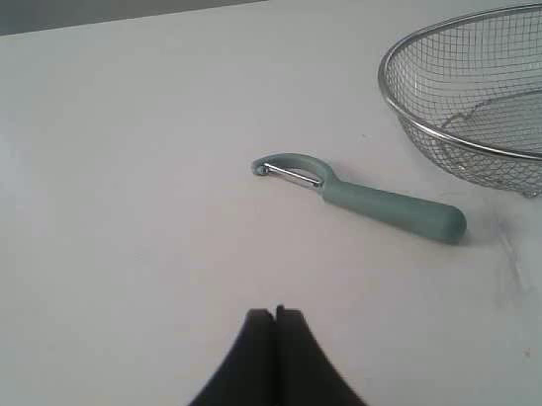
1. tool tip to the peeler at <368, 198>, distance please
8.6 in in a straight line.
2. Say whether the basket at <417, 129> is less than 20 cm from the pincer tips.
No.
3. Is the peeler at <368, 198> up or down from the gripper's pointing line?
It's down.
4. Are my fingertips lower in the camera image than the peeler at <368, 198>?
Yes.
